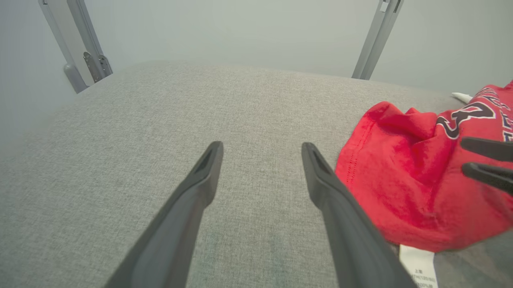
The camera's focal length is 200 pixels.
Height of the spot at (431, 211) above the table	1.9 cm
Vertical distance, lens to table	16.3 cm
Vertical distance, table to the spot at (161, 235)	10.0 cm
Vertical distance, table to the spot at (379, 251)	10.3 cm
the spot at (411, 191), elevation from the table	1.9 cm
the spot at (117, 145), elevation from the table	0.0 cm
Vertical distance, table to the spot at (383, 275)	10.3 cm
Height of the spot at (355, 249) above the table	10.1 cm
